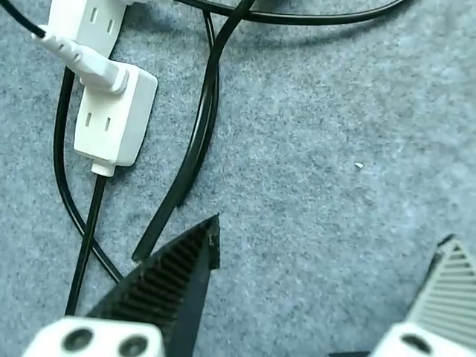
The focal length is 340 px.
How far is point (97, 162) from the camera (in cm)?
16.9
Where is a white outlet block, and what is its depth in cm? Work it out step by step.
Pixel: (111, 123)
Edges: (79, 110), (145, 127)
Span in pixels = √((145 − 79)² + (127 − 110)²) = 68 px
True span ≈ 3.3 cm
Distance = focal length × true span / span in pixels = 340 × 3.3 / 68 = 16.5 cm
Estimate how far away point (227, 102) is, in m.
0.161
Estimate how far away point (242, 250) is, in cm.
15.6
